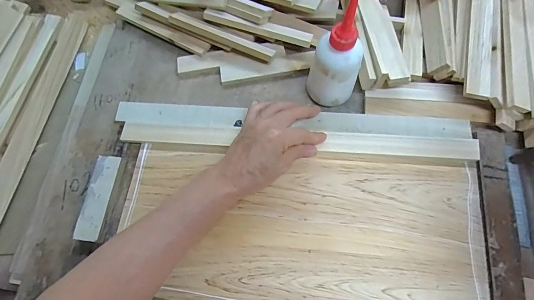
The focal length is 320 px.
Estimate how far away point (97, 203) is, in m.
0.396
